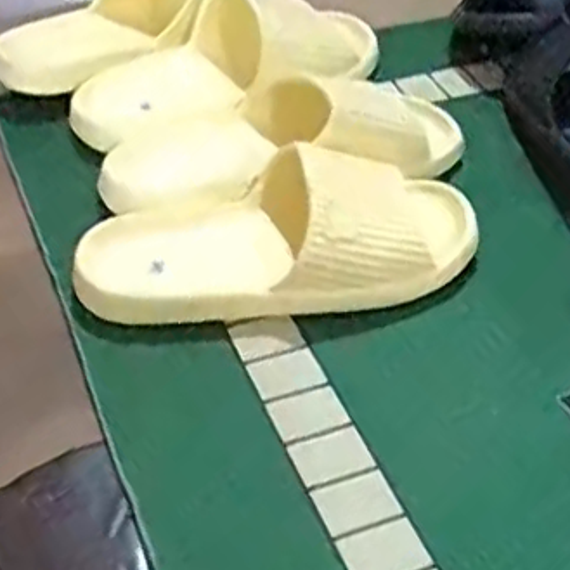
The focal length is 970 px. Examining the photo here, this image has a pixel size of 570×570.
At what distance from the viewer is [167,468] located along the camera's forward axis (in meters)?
0.486

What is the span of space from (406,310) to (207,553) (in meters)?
0.202

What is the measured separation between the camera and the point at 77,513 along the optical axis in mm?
473

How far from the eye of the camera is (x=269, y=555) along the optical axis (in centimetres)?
45.1

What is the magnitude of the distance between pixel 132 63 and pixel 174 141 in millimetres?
82

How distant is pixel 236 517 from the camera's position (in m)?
0.466

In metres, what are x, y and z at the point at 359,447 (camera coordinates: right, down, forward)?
(0.039, 0.085, 0.501)

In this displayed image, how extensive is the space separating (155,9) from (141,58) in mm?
112

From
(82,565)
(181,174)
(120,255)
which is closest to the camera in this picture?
(82,565)

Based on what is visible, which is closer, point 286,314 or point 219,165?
point 286,314

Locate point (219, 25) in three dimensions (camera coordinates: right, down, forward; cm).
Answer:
(-5.0, -19.5, 74.3)

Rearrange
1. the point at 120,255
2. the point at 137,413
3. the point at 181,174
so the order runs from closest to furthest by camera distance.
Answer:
the point at 137,413, the point at 120,255, the point at 181,174

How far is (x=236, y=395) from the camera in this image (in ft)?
1.701

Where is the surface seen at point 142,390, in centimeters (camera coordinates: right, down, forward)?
(-7.8, 5.8, 52.7)

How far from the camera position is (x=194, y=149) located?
0.688 metres

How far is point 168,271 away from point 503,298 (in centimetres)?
23.6

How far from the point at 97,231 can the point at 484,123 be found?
0.320 meters

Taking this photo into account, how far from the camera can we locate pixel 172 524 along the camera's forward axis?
18.37 inches

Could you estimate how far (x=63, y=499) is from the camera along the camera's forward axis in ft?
1.576

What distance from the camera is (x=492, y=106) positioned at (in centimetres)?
75.8

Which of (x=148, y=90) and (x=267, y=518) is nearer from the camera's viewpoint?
(x=267, y=518)

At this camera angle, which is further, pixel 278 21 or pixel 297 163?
pixel 278 21

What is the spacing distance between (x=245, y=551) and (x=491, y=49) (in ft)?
1.667
